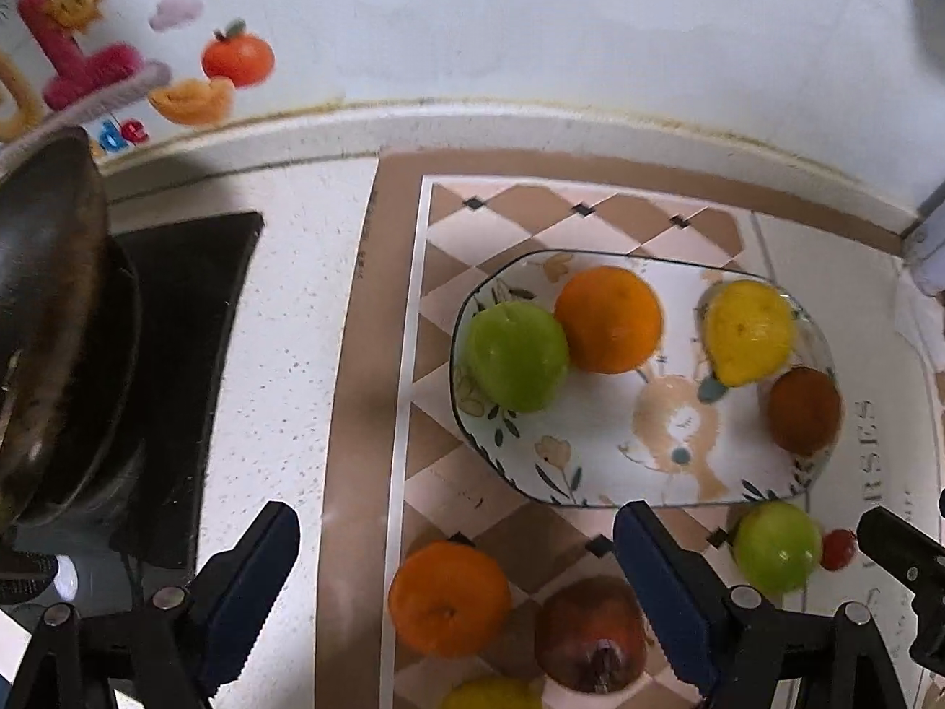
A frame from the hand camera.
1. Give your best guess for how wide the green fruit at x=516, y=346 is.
5.3 cm
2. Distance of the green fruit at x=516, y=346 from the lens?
21.6 cm
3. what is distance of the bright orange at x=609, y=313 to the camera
22.3 cm
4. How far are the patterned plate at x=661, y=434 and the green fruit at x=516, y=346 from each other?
11.4 cm
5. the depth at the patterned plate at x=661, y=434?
25.0 cm
